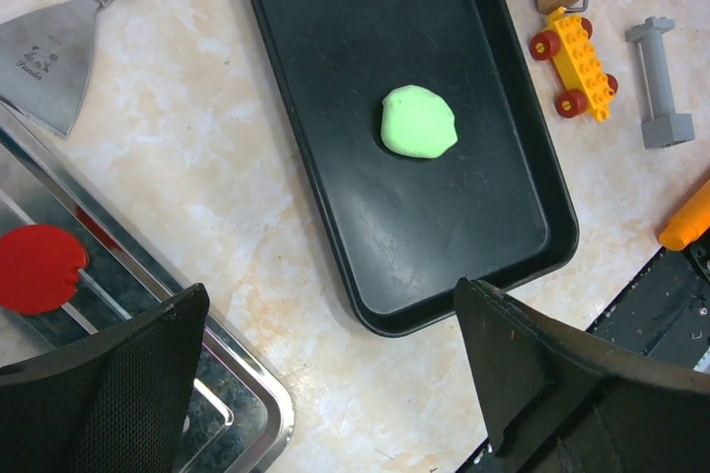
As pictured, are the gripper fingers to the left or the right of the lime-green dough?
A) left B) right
A)
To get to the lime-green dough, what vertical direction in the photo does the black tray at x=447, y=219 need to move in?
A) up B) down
A)
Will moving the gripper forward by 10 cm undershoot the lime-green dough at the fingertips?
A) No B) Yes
B)
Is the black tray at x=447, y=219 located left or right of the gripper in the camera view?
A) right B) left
A)
